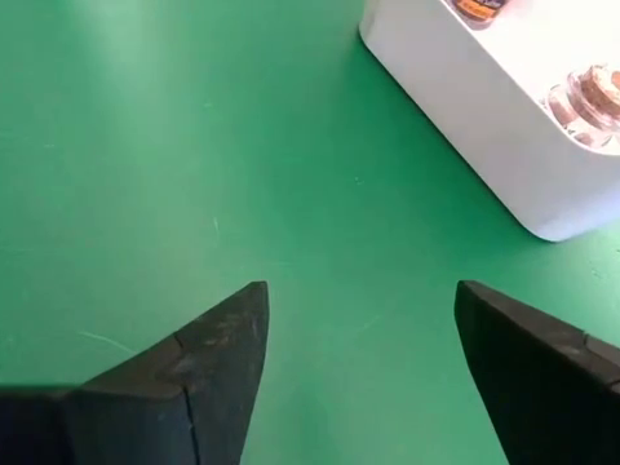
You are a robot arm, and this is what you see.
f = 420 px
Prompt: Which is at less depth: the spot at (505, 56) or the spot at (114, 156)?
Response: the spot at (114, 156)

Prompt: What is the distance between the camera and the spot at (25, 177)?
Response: 6.5 in

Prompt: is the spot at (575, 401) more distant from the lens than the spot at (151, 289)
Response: no

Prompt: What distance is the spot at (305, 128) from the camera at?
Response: 8.4 in

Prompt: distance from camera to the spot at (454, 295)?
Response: 7.7 in

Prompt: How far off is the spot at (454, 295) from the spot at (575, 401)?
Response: 5.3 in

